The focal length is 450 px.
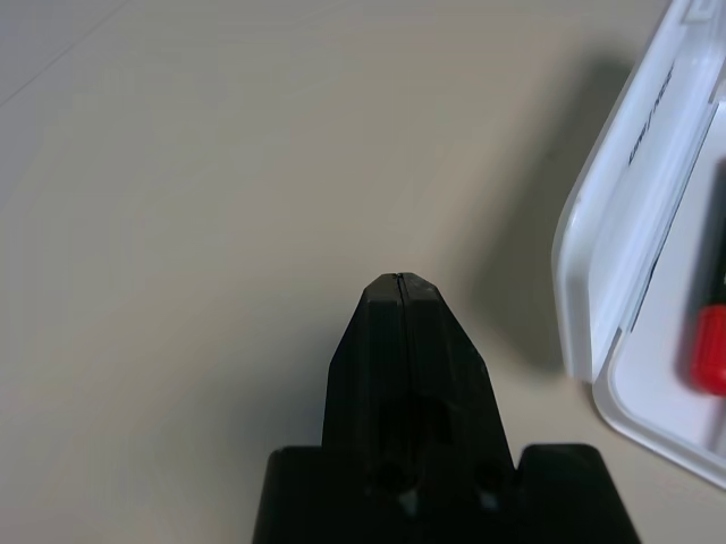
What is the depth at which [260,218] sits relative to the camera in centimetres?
22.6

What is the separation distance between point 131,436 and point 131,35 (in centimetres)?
27.1

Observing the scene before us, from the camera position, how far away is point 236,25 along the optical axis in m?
0.30

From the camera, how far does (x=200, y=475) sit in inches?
6.76

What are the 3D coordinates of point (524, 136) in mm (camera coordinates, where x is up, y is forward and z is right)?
(74, 237, 85)

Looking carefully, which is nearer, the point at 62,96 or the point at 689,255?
the point at 689,255

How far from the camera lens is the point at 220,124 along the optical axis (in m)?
0.26

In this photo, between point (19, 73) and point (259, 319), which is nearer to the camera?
point (259, 319)

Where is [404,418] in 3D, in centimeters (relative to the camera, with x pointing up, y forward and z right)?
(-2.3, 7.1, 0.6)

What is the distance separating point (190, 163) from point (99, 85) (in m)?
0.10

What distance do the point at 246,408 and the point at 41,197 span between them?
173mm

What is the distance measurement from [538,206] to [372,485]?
186 millimetres

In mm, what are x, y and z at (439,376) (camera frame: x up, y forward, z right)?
(-18, 78, 13)

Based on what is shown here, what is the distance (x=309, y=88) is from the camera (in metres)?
0.27

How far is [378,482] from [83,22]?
15.21 inches

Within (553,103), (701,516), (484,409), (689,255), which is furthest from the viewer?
(553,103)

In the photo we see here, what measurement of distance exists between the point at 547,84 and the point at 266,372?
0.722ft

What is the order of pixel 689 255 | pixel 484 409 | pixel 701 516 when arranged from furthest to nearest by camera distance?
pixel 689 255
pixel 701 516
pixel 484 409

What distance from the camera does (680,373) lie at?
0.557 ft

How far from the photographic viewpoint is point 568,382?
0.17 m

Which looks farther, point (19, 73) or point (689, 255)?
point (19, 73)

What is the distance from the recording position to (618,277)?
181 mm

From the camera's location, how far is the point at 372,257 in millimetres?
210
